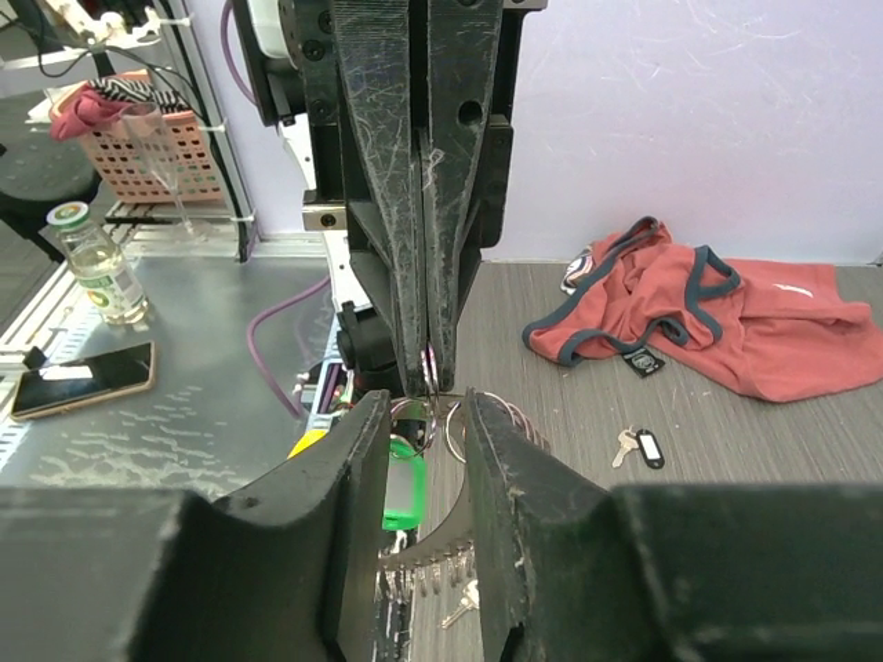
### If the phone seen at 53,389 were slid to the bottle seen at 97,261, which way would it move in the image, down or up?
[1] down
[2] up
[2]

### Where is the bottle seen at 97,261 vertically in the frame compared to the red cloth seen at 87,113, up or down?
[1] up
[2] down
[2]

### is the bottle seen at 97,261 more than 0.11 meters across
[1] Yes
[2] No
[2]

